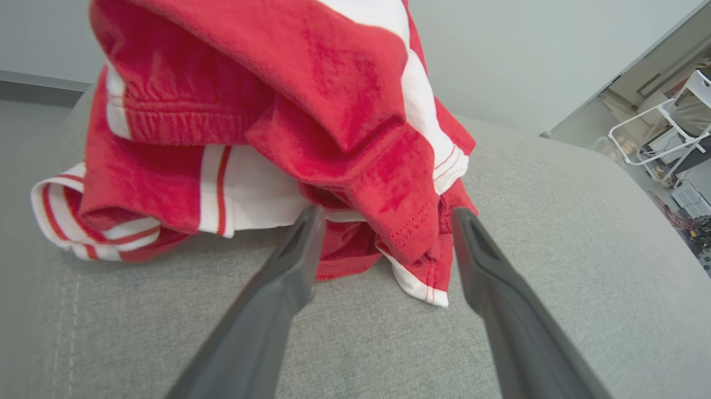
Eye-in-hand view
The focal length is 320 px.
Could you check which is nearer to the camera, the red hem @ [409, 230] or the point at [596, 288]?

Going with the red hem @ [409, 230].

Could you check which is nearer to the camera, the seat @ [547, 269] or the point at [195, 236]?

Going with the point at [195, 236].

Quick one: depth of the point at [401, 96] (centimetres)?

Looks like 13.5 centimetres.

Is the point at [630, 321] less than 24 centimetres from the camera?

Nope.

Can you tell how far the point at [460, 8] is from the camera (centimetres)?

Looks like 59.3 centimetres.

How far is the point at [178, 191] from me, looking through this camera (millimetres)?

146 millimetres.

